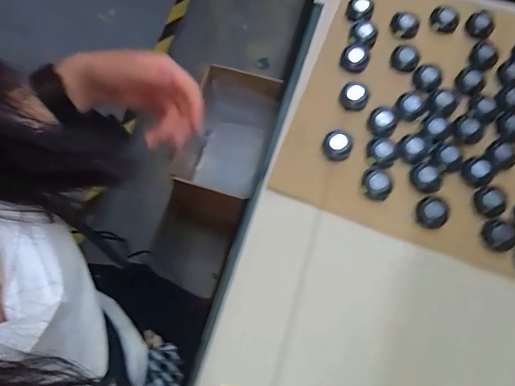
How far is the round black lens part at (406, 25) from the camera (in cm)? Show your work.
Opposite edges: (389, 25), (419, 25)
Actual span: about 3.2 cm
Span in the image = 419 - 389 = 30 px
Focal length: about 420 px
Distance = focal length * actual span / span in the image = 420 * 3.2 / 30 = 44.8 cm
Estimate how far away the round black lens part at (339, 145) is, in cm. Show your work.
Opposite edges: (337, 130), (337, 161)
Actual span: about 3.0 cm
Span in the image = 161 - 130 = 31 px
Distance = focal length * actual span / span in the image = 420 * 3.0 / 31 = 40.6 cm
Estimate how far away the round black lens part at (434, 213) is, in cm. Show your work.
Opposite edges: (415, 212), (449, 212)
Actual span: about 3.1 cm
Span in the image = 449 - 415 = 34 px
Distance = focal length * actual span / span in the image = 420 * 3.1 / 34 = 38.3 cm
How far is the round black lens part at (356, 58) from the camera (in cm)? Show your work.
Opposite edges: (340, 58), (369, 58)
Actual span: about 3.1 cm
Span in the image = 369 - 340 = 29 px
Distance = focal length * actual span / span in the image = 420 * 3.1 / 29 = 44.9 cm
